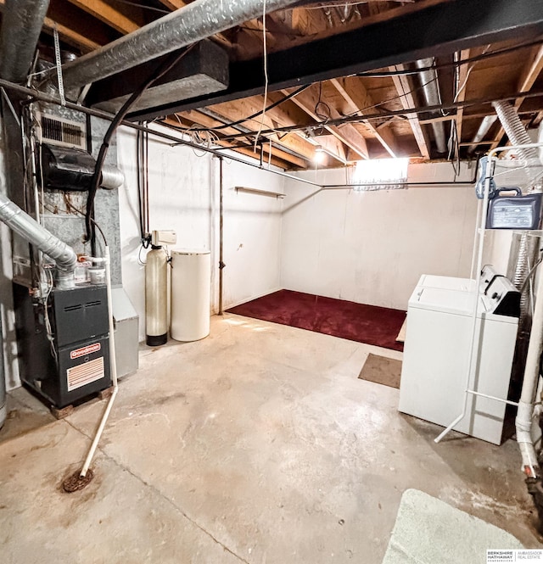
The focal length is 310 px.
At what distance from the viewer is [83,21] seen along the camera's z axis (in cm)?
183

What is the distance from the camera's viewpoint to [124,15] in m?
1.69

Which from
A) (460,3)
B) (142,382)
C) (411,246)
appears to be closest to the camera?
(460,3)

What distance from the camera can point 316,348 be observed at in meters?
3.49

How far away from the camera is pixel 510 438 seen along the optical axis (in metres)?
2.07

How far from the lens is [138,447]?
1891 mm

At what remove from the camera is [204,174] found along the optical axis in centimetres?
401

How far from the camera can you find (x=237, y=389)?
259 centimetres

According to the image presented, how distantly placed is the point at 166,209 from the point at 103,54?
2.05 meters

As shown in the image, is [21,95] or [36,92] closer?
[36,92]

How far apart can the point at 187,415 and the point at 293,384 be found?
36.8 inches

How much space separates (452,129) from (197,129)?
8.44 feet

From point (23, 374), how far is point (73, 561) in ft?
5.69

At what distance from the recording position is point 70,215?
8.00 ft

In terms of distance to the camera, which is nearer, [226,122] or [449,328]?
[449,328]

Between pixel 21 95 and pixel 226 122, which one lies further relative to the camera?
pixel 226 122

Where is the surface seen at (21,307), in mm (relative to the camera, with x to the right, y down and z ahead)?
(-1857, 189, 2295)

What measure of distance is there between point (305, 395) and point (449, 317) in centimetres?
124

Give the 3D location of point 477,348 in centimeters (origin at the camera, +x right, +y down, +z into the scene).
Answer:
(131, 42, 197)

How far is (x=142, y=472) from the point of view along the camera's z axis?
170 cm

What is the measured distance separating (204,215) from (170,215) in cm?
56

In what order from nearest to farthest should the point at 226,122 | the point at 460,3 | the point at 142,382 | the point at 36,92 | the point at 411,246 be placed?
the point at 460,3, the point at 36,92, the point at 142,382, the point at 226,122, the point at 411,246

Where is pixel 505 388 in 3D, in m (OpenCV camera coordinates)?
(1.45, 0.66, 1.92)
